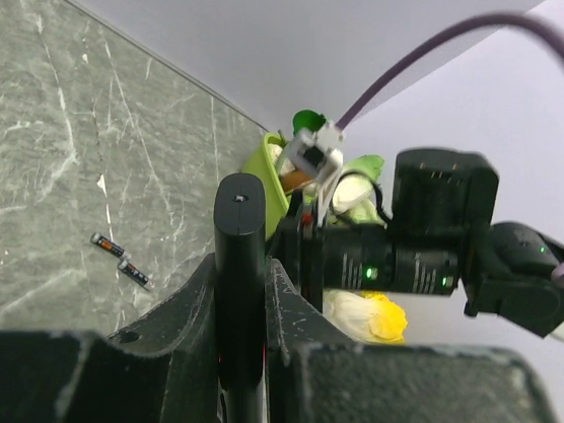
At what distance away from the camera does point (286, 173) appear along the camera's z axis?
0.685 m

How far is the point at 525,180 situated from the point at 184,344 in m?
0.868

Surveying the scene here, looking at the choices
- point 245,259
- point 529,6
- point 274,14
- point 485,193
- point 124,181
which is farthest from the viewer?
point 529,6

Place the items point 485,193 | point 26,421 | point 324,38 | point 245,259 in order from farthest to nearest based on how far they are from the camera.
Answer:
point 324,38 > point 485,193 > point 245,259 > point 26,421

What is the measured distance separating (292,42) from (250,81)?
0.381ft

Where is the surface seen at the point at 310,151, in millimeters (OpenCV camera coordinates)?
(22, -47, 312)

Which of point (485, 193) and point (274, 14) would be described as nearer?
point (485, 193)

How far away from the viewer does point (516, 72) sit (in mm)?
833

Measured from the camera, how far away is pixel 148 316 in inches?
3.44

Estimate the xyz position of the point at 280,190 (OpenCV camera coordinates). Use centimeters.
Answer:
(-0.3, -3.2, 60.8)

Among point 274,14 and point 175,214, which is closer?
point 175,214

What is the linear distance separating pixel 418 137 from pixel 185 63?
53.4cm

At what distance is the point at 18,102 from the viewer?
38.1cm

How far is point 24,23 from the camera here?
0.440m

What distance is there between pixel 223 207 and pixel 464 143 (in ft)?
2.835

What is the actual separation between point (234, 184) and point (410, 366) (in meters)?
0.091

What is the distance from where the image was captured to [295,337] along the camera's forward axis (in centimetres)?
7.8

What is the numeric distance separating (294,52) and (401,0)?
21.3 cm

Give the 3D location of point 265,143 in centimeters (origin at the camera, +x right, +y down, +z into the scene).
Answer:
(-2.8, -11.1, 65.1)

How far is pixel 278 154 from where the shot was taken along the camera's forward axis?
26.81 inches

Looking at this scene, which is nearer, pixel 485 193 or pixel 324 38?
pixel 485 193

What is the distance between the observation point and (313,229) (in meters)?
0.308

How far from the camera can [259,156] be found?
2.150 ft
